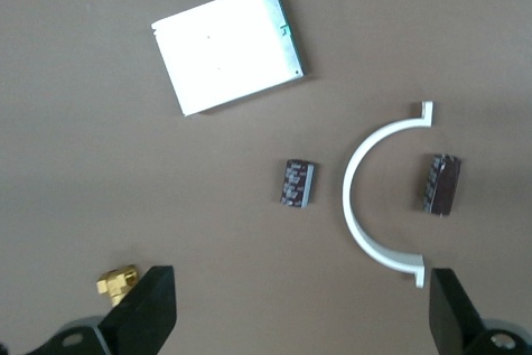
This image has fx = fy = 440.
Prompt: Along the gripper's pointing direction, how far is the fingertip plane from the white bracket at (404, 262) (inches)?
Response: Around 11.7 inches

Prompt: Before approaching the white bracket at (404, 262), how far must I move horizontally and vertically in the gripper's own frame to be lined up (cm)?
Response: 9.2 centimetres to the right, then 11.1 centimetres down

